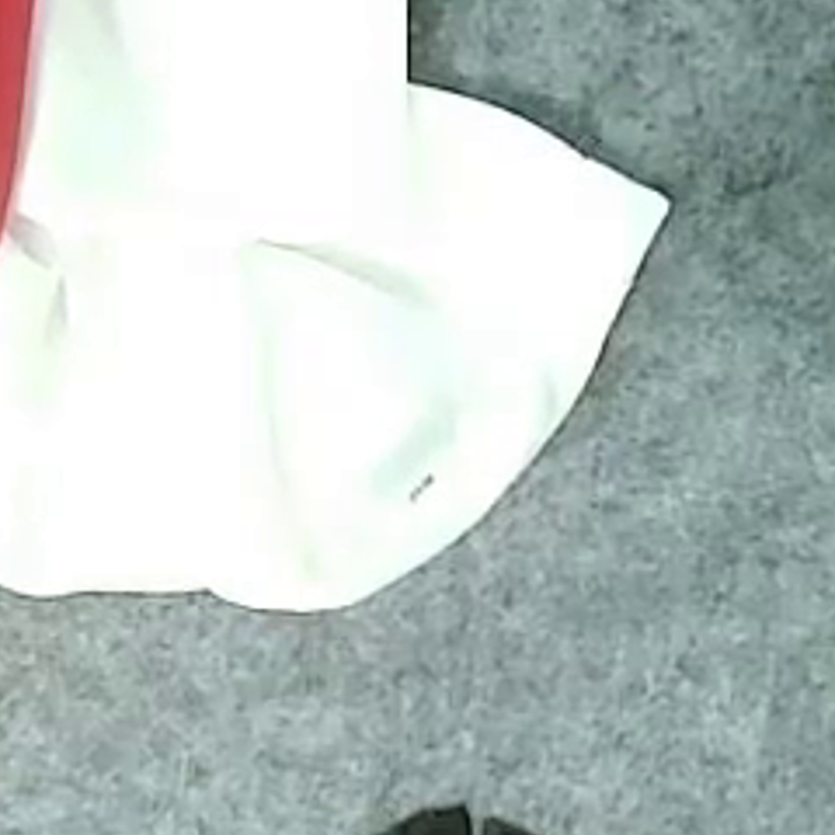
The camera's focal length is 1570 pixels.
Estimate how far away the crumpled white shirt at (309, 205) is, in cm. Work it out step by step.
Actual size ~ 7.7 cm
Edge pixels: (30, 107), (617, 315)
Size in the image = sqrt((617 - 30)**2 + (315 - 107)**2) = 623 px
Distance = focal length * actual size / size in the image = 1570 * 7.7 / 623 = 19.4 cm
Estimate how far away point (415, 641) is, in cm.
22.8
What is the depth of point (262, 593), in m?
0.202
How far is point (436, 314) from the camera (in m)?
0.207
